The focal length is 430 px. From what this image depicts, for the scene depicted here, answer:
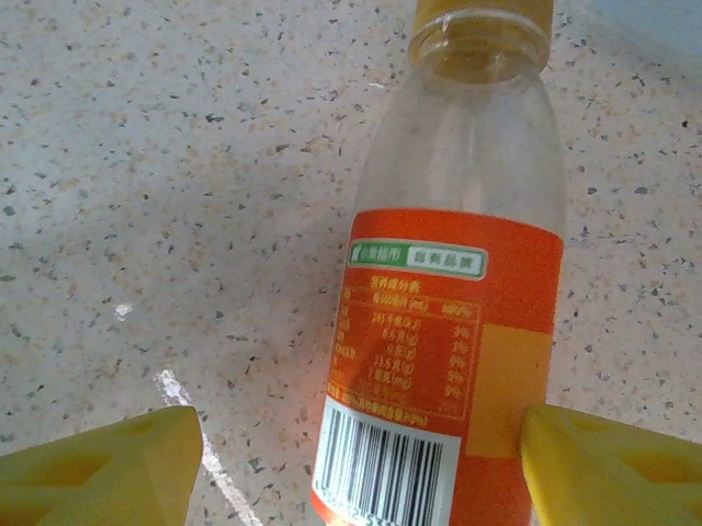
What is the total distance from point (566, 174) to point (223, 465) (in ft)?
0.516

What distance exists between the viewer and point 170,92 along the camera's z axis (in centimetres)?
15.1

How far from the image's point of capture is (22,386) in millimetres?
142

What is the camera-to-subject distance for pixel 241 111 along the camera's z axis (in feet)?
0.499

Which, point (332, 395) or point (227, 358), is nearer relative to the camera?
point (332, 395)

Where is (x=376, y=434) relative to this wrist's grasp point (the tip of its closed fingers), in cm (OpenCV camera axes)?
(0.4, 0.2, 0.1)

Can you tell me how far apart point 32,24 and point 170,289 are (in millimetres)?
107

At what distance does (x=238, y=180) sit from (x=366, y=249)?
2.71 inches

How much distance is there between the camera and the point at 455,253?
0.094 metres

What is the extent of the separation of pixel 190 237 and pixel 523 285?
0.357ft

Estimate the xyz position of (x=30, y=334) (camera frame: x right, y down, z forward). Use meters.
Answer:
(-0.109, 0.023, 0.143)

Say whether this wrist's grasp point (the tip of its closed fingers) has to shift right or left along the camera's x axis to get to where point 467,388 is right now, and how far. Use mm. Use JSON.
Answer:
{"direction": "right", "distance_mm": 23}

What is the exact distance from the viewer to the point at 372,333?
0.098 meters

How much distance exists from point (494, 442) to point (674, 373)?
0.104 m

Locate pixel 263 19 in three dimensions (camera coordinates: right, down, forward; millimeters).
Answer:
(-32, -90, 155)

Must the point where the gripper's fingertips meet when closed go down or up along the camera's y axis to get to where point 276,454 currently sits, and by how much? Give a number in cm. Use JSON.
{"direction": "down", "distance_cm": 2.8}

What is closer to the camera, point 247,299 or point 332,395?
point 332,395

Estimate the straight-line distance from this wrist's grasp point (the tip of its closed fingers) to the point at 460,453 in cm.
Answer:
2.2

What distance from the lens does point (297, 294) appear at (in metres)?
0.148

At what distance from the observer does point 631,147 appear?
157 mm

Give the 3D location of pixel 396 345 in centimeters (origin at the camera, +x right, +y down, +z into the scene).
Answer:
(1.0, 1.7, 9.4)

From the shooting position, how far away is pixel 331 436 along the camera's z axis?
0.335ft

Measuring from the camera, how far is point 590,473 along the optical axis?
6.7 cm

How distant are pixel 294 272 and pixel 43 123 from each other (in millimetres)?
103

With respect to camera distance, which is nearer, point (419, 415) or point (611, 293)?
point (419, 415)
